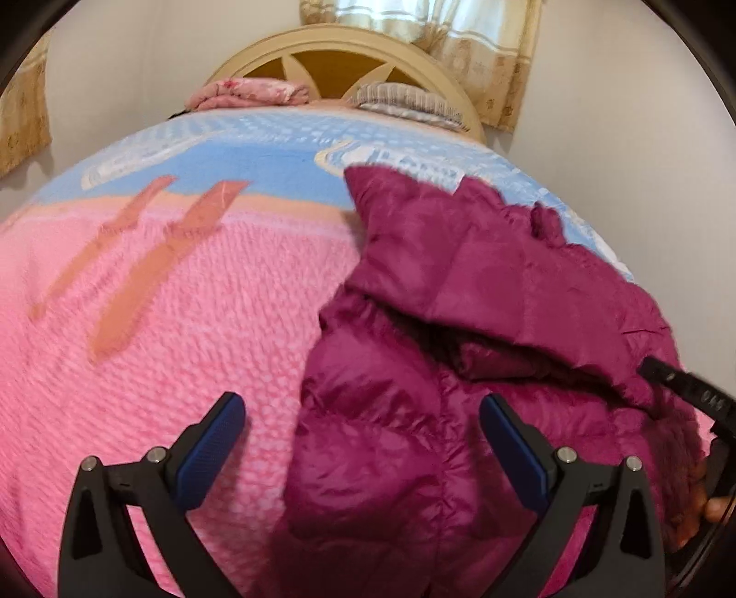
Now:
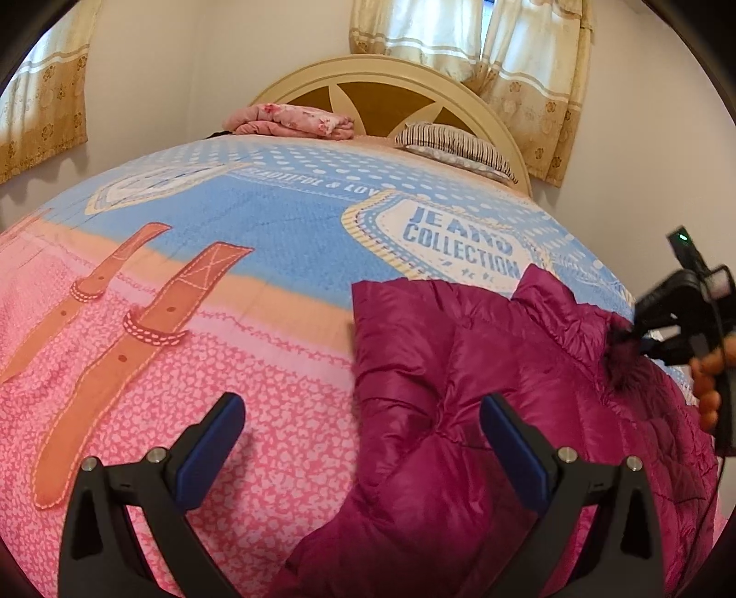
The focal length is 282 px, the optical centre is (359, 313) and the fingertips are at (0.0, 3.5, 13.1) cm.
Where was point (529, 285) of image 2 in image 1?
[463, 188]
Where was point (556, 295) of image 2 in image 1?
[486, 193]
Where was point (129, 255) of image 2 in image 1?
[148, 199]
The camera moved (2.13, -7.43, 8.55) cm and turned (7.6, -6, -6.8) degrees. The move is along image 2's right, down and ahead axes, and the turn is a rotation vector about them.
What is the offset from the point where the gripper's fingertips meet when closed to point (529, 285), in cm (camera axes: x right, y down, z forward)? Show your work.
In image 1: (463, 188)
Lens distortion: too large to triangulate
Depth ≈ 23.9 cm
Right of the camera ≈ 16.6 cm
Down from the camera ≈ -2.7 cm
From the fingertips = (right, down, depth) − fingertips = (16.6, -2.7, 23.9) − (0.0, 3.5, 13.1) = (16.6, -6.2, 10.8) cm
If I closed now, would that point be between the fingertips? no
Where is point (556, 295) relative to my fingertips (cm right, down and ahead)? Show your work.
In image 1: (486, 193)
Lens distortion: too large to triangulate
Depth ≈ 22.4 cm
Right of the camera ≈ 19.1 cm
Down from the camera ≈ -1.8 cm
From the fingertips = (right, down, depth) − fingertips = (19.1, -1.8, 22.4) − (0.0, 3.5, 13.1) = (19.1, -5.3, 9.3) cm
If I closed now, would that point be between the fingertips? no
